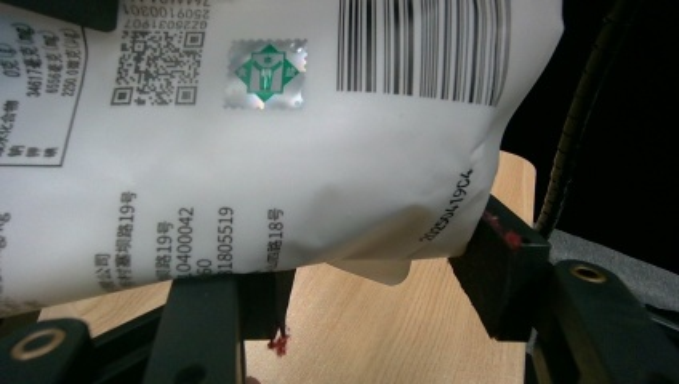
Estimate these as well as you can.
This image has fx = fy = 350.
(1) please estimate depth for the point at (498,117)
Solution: About 6.1 centimeters
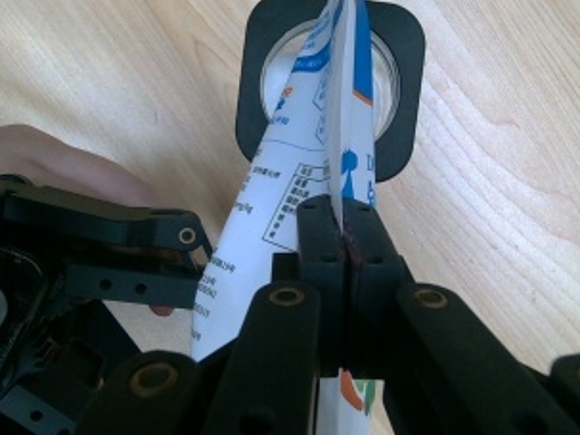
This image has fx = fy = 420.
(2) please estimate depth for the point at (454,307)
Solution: About 7.1 centimeters
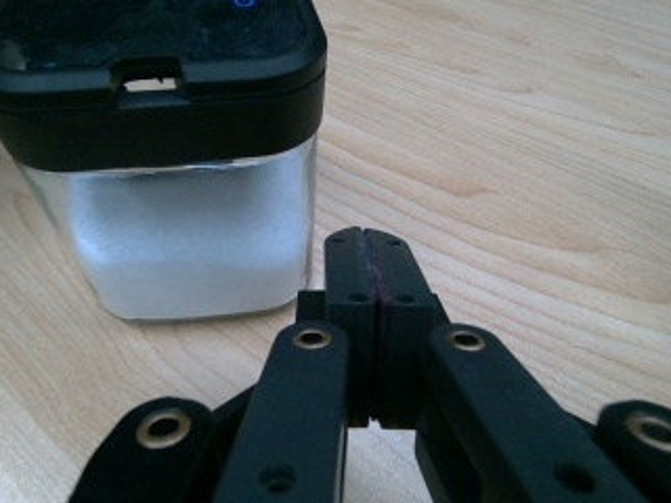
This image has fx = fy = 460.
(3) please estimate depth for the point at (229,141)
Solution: About 9.5 centimeters
